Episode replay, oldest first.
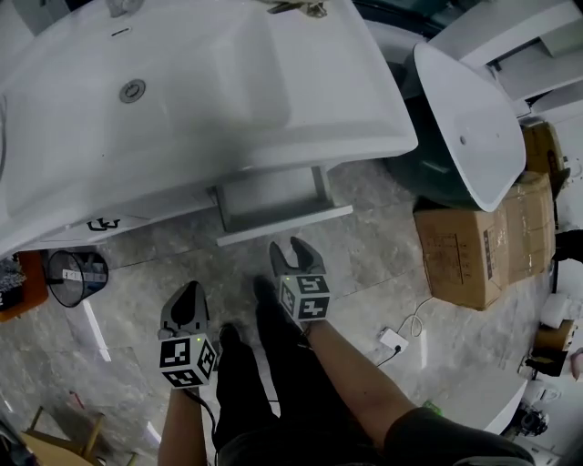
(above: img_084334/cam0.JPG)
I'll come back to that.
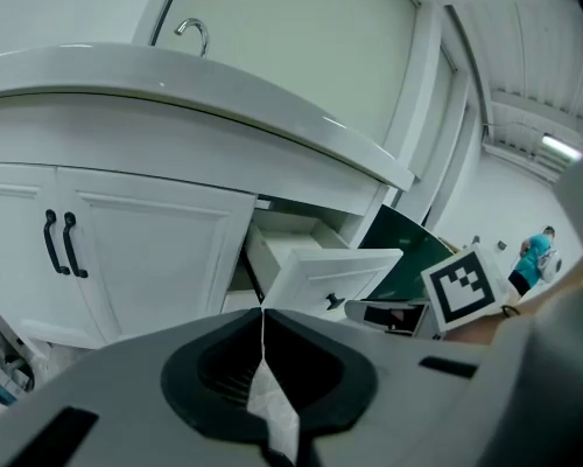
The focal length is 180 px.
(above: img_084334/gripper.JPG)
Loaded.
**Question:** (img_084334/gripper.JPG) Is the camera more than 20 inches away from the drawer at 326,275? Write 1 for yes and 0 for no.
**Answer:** 0

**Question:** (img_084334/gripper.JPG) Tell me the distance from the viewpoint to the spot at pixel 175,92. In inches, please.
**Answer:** 4.7 inches

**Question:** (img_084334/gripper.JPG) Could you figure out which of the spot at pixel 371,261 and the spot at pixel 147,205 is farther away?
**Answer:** the spot at pixel 371,261

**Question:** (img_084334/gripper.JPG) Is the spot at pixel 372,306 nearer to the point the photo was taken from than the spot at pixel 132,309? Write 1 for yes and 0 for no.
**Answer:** 1

